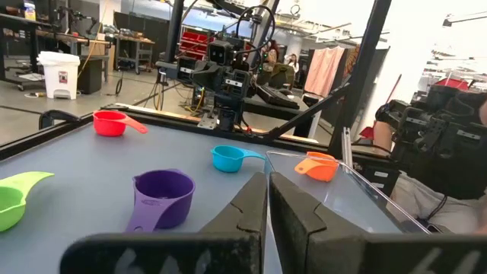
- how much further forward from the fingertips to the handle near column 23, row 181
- About 19.1 centimeters.
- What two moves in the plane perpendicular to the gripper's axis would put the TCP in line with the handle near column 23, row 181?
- Left: 31.0 centimeters and down: 11.0 centimeters.
